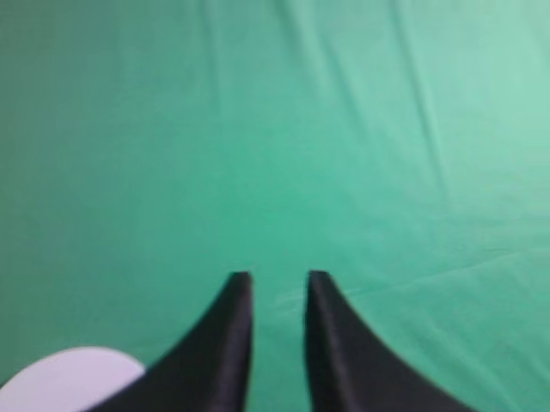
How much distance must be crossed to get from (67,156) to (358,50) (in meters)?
0.233

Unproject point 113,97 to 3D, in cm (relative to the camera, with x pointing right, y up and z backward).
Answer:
(-11.2, 6.5, -29.1)

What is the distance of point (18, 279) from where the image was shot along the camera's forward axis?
26.0 cm

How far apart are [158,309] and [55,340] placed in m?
0.062

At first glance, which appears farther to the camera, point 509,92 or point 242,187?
point 509,92

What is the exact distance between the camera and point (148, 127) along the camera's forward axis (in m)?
0.295

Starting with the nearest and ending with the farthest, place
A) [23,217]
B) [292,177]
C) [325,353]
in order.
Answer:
[325,353] → [23,217] → [292,177]

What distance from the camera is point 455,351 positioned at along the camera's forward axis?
33.5cm

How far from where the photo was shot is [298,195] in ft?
1.046

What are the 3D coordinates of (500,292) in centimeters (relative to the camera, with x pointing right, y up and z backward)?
(18.5, -8.3, -35.3)

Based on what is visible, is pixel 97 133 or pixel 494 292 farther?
pixel 494 292

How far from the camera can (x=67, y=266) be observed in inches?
10.57

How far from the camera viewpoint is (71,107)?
0.283 metres

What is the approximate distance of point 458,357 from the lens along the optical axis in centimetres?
33.5

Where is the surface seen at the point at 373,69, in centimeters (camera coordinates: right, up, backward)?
(7.9, 10.1, -34.6)

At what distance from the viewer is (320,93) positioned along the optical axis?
1.092 ft

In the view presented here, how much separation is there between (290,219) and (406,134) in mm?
123

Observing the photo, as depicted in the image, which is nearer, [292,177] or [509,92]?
[292,177]

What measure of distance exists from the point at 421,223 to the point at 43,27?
31.0 centimetres

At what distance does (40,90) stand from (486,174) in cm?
34.8

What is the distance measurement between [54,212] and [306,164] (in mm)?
176

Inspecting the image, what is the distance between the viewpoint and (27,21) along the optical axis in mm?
281

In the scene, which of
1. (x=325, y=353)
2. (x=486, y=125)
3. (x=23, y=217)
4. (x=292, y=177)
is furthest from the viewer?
(x=486, y=125)
